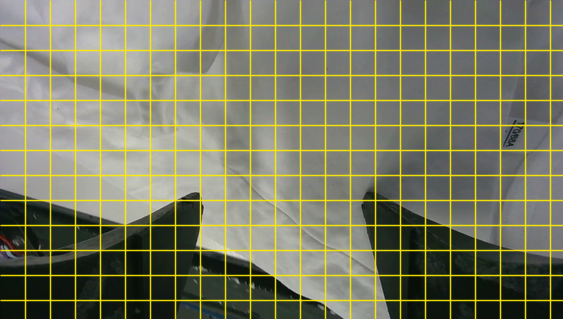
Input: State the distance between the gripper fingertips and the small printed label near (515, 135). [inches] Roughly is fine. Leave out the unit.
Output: 4
